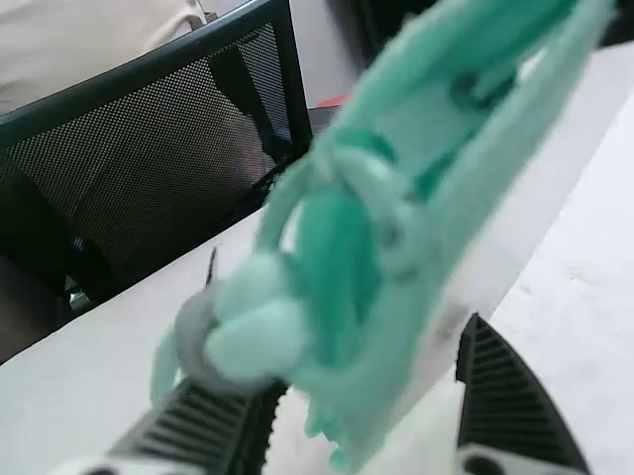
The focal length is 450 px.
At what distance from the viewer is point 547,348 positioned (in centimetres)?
26.8

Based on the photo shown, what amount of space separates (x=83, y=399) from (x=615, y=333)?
403 millimetres

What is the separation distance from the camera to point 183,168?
632 mm

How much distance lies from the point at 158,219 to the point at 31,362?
0.854 ft

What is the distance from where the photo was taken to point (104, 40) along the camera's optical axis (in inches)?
25.98

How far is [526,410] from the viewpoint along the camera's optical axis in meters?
0.086

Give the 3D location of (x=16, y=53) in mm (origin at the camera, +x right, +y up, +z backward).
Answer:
(-435, 270, -646)

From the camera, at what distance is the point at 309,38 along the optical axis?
228.1cm

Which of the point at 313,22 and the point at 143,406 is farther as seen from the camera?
the point at 313,22

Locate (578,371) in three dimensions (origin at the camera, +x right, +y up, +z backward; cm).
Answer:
(14.7, -7.4, -25.2)

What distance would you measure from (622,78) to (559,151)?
128mm

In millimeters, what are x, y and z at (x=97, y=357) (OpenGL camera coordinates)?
(-206, -111, -423)

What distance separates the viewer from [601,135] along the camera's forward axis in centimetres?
39.1

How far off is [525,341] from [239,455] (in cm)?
24.1

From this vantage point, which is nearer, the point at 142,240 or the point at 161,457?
the point at 161,457

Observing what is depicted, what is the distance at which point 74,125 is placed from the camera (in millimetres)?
510

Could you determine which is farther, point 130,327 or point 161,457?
point 130,327

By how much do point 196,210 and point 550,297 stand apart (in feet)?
1.710

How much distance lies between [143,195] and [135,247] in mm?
91

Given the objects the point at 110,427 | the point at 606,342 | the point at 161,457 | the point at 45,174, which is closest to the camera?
the point at 161,457

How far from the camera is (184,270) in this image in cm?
47.6

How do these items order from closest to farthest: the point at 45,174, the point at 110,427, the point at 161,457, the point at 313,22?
the point at 161,457 < the point at 110,427 < the point at 45,174 < the point at 313,22

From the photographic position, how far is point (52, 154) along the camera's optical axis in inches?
20.38
